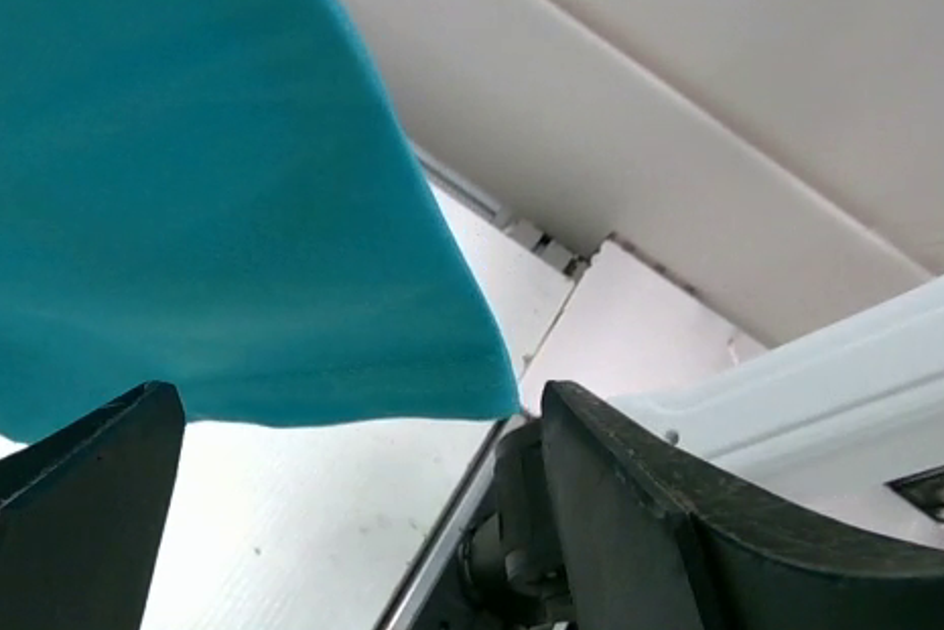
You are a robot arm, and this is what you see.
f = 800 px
Distance from the fingertips to the cloth at pixel (72, 151): 3 inches.
